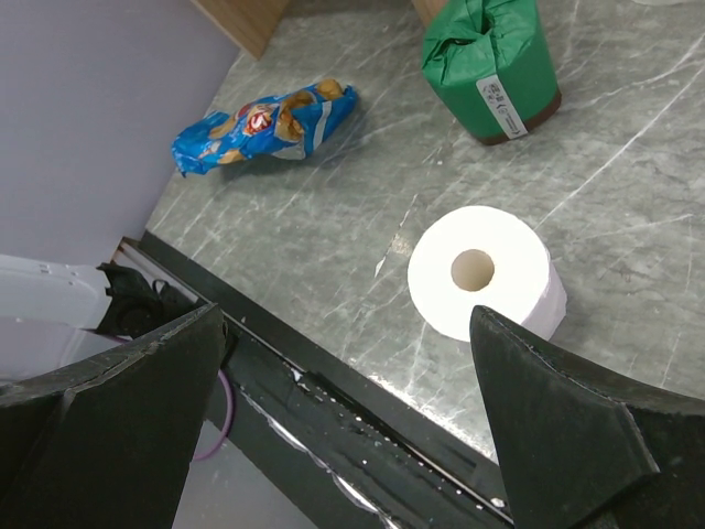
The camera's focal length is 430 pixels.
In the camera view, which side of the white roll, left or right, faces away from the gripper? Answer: Right.
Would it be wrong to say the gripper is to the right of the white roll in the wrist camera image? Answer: Yes.
